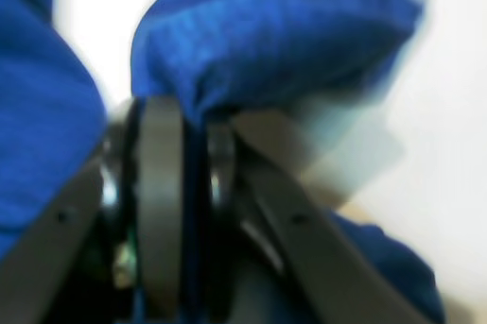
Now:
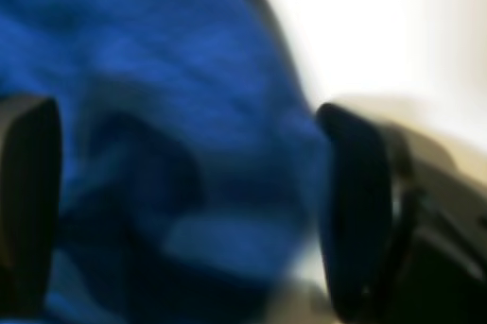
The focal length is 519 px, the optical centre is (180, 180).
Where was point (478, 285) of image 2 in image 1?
on the gripper
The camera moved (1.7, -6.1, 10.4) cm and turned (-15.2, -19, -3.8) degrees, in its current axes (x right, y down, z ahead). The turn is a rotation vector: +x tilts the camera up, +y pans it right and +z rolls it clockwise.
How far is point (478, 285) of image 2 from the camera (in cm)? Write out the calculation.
In image 1: it moves with the camera, so can't triangulate
Depth ≈ 6.5 cm
